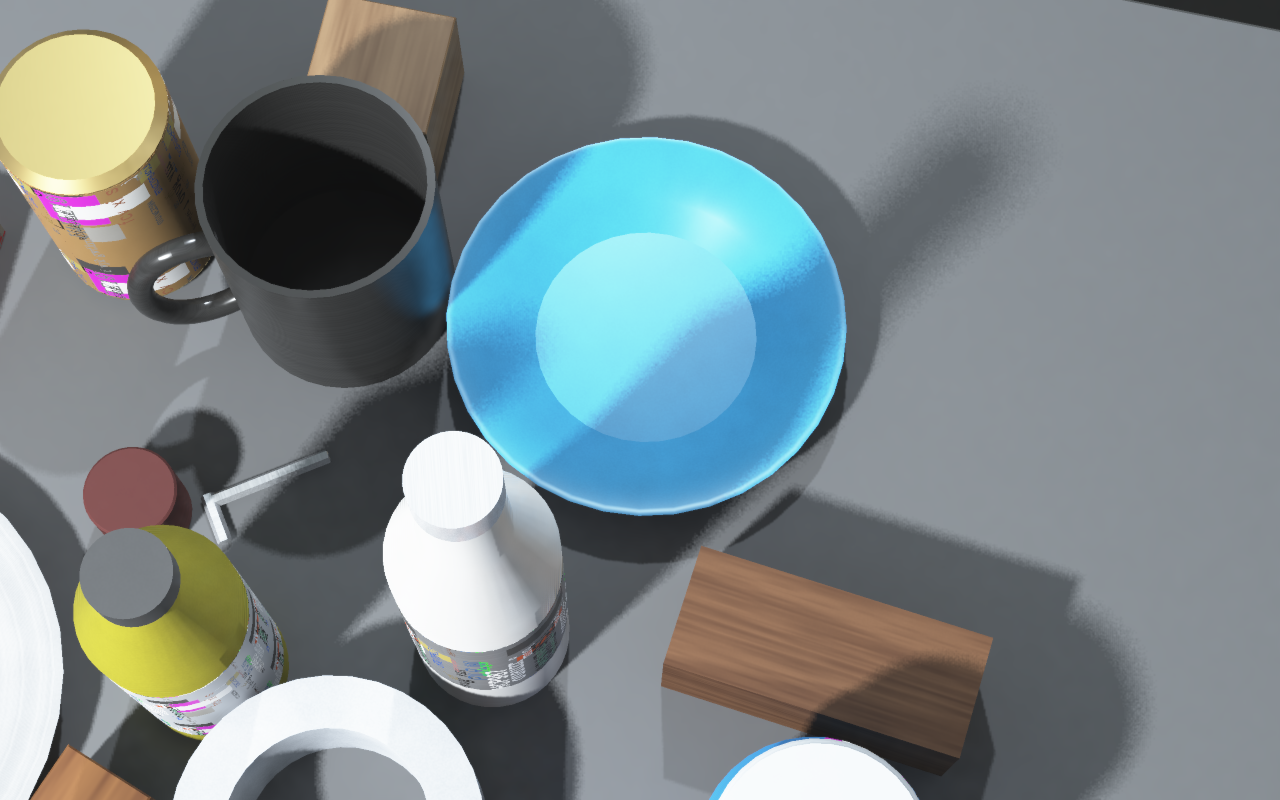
(1) How far is the plate at (646,326) from where the picture was taken in inches?
Solution: 36.4 inches
(2) How far is the bottle at (477,573) from where the picture was taken in inches?
Solution: 28.3 inches
(3) How far is the mug at (317,224) from where the picture was taken in inches?
Solution: 36.8 inches
(4) How far is point (190,517) from where the picture was taken in inches?
Solution: 35.4 inches
